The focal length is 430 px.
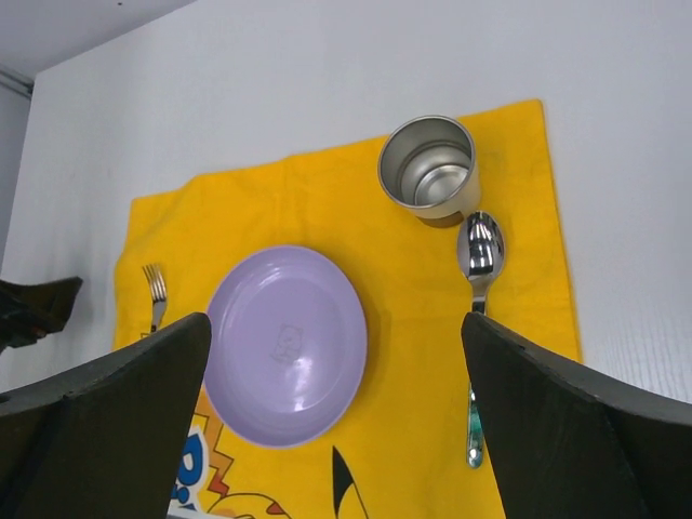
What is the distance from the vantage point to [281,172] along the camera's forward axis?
0.496 metres

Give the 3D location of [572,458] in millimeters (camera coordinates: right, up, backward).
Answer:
(44, -38, -80)

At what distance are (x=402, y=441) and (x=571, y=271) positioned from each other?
0.671 ft

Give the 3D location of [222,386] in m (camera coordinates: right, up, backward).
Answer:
(-0.133, -0.133, -0.454)

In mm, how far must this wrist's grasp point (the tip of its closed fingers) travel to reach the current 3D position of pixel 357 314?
255

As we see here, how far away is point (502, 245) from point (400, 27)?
0.920 feet

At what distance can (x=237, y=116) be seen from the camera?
21.65 inches

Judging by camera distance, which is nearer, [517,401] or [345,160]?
[517,401]

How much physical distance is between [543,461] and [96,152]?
30.00 inches

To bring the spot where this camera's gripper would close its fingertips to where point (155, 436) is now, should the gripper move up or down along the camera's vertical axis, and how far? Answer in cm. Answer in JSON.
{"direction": "down", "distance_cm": 2.3}

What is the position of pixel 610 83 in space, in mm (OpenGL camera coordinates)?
(229, 155, -362)

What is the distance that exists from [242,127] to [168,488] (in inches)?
19.46

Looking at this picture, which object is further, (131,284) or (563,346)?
(131,284)

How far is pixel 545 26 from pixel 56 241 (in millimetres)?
730

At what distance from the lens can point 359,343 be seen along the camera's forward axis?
398 mm

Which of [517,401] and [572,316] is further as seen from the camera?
[572,316]

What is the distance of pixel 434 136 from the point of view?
1.193 ft

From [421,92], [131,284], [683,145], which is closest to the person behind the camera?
[683,145]

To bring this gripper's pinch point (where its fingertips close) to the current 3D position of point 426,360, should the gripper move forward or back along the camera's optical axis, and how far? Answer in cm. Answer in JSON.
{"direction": "forward", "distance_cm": 23.0}

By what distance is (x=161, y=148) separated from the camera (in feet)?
1.981

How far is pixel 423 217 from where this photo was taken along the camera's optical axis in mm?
362

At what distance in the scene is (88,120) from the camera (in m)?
0.702

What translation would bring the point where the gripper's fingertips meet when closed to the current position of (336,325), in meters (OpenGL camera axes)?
(-0.005, -0.042, -0.273)

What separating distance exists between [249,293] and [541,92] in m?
0.357

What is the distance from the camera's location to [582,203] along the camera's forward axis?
1.155 feet

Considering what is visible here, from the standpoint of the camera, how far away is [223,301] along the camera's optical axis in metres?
0.472

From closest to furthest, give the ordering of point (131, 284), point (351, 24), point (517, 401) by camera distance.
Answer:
point (517, 401), point (351, 24), point (131, 284)
